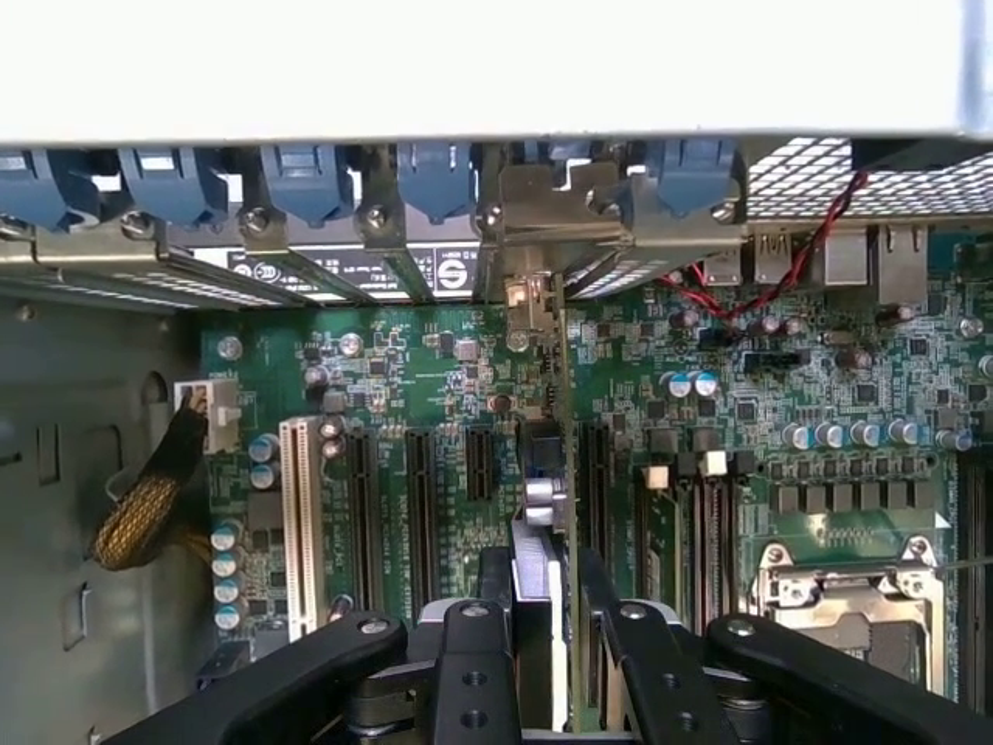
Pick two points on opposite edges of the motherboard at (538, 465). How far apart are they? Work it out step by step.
Physical span ≈ 27.3 cm
Edge pixels: (208, 465), (956, 465)
Span in pixels = 956 - 208 = 748 px
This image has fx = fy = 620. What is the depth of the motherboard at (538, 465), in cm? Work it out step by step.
Depth = focal length * physical span / span in pixels = 620 * 27.3 / 748 = 22.6 cm
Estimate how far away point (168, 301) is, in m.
0.172
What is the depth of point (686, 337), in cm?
21.8
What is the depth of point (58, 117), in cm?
6.2
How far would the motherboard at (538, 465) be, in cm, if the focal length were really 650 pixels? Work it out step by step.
Depth = focal length * physical span / span in pixels = 650 * 27.3 / 748 = 23.7 cm
